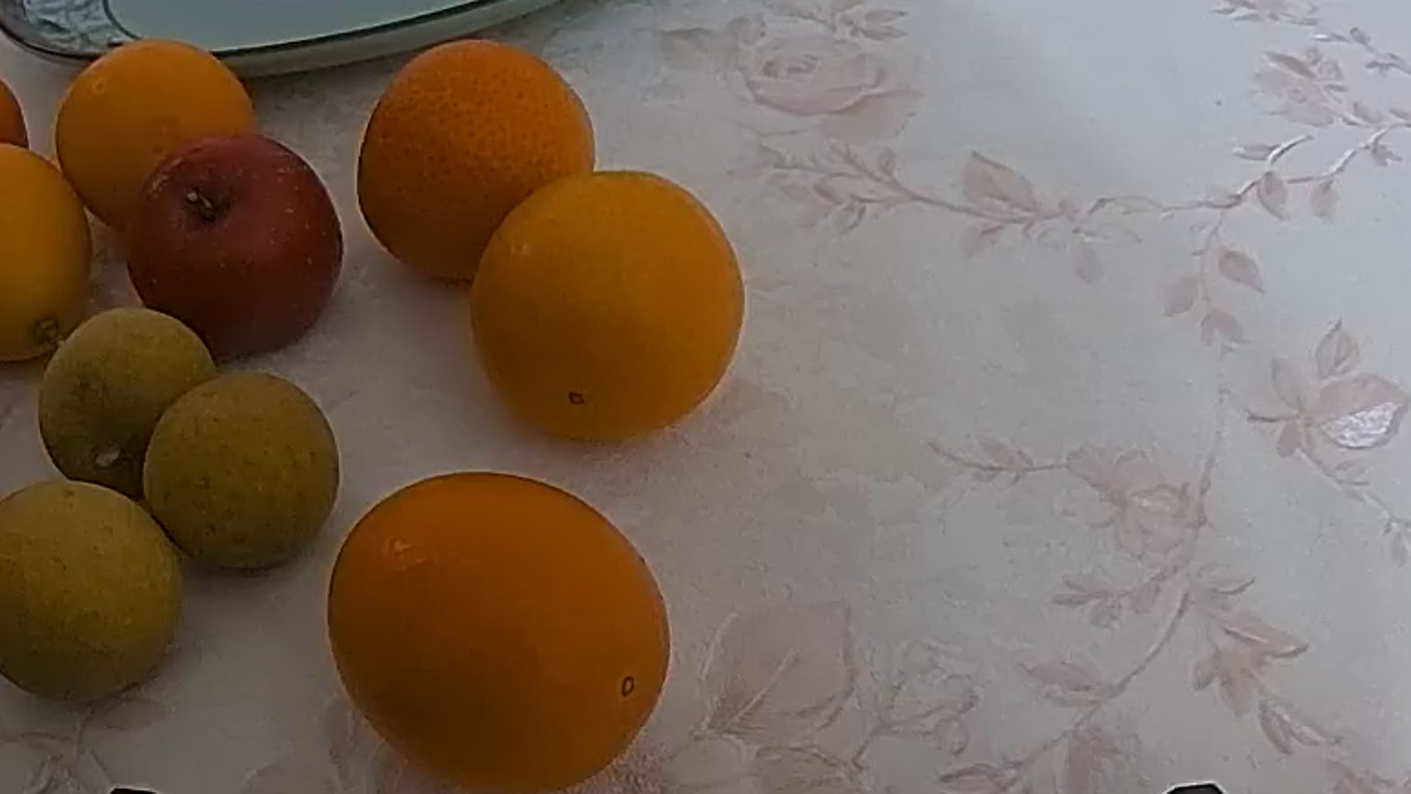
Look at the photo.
How wide do my fingers need to spread to hold the orange at pixel [497, 621]? Answer in inches.

1.4in.

